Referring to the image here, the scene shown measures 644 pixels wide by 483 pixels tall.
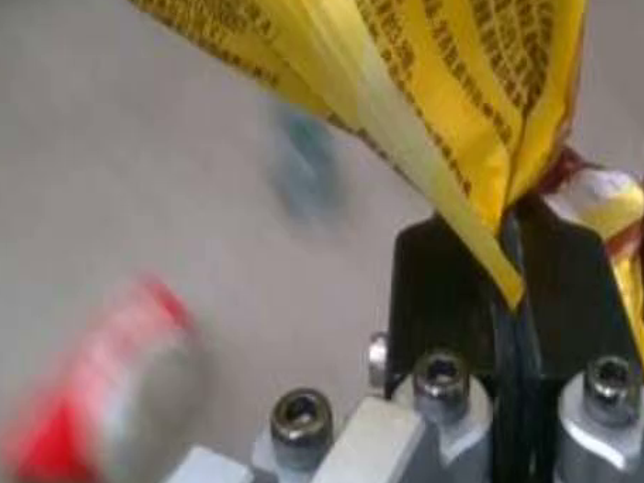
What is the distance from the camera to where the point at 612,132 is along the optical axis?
0.759 metres

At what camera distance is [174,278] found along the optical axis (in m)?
0.664

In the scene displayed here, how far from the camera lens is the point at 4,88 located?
0.834 metres

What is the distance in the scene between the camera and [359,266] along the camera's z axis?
25.63 inches

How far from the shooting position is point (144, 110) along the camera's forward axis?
0.810 metres

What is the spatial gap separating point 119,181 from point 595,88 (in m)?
0.554

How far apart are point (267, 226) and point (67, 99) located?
0.289m

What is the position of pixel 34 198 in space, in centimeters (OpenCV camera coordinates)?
(-28.3, -3.4, 74.2)

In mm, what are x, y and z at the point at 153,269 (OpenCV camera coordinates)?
(-153, 18, 678)

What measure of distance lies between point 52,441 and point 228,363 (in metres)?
0.136

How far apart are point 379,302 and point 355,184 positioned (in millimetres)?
118

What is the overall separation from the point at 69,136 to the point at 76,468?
13.57 inches

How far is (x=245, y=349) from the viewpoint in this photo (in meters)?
0.609

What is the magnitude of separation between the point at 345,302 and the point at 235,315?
9.7 centimetres

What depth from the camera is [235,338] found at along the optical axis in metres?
0.615

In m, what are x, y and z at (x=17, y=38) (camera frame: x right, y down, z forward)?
(-0.358, -0.184, 0.882)

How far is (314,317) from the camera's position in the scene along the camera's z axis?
0.621 meters

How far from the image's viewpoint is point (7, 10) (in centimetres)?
90.9
